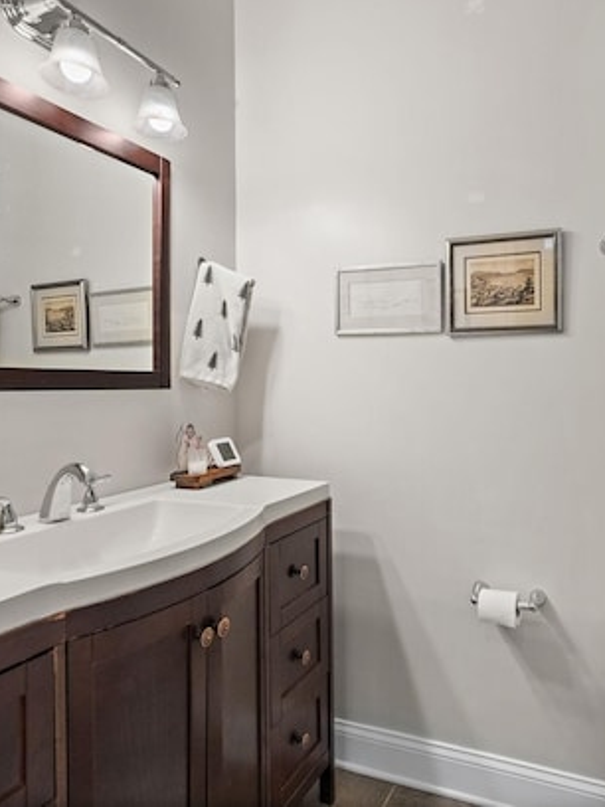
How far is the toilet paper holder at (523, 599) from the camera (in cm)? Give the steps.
Endpoints: (470, 592), (547, 603)
Real size ≈ 22.5 cm
Size in pixels = √((547 - 470)² + (603 - 592)²) = 78 px
Focal length ≈ 570 px
Distance from the camera = focal length × real size / size in pixels = 570 × 22.5 / 78 = 164.4 cm
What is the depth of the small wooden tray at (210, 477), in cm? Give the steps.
Endpoints: (171, 480), (241, 470)
Real size ≈ 21.2 cm
Size in pixels = √((241 - 171)² + (480 - 470)²) = 71 px
Distance from the camera = focal length × real size / size in pixels = 570 × 21.2 / 71 = 170.2 cm
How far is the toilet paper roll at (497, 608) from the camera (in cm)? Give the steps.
Endpoints: (474, 607), (518, 607)
Real size ≈ 12.4 cm
Size in pixels = 518 - 474 = 44 px
Distance from the camera = focal length × real size / size in pixels = 570 × 12.4 / 44 = 160.6 cm
